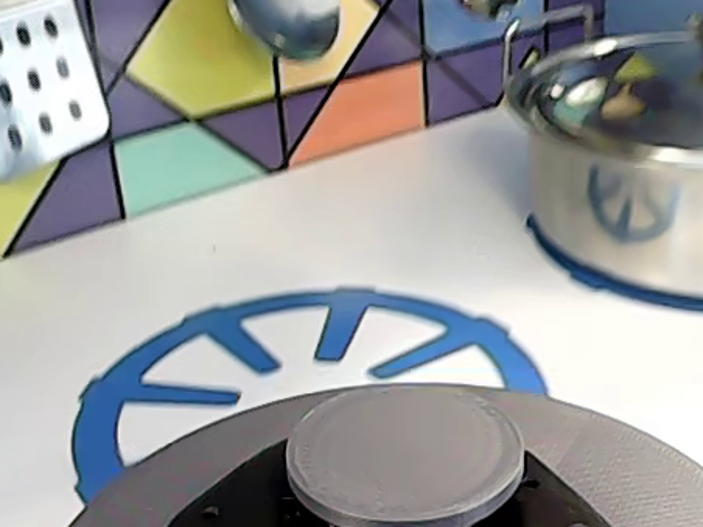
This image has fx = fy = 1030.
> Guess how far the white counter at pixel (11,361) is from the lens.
25.0 centimeters
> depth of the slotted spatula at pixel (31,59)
27.9 centimeters
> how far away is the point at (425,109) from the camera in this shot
38.5 centimeters
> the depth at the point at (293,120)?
35.3 centimeters
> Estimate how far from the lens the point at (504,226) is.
29.6 centimeters
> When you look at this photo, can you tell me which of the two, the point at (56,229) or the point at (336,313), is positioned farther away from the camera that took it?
the point at (56,229)
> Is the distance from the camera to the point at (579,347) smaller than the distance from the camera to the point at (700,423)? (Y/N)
N
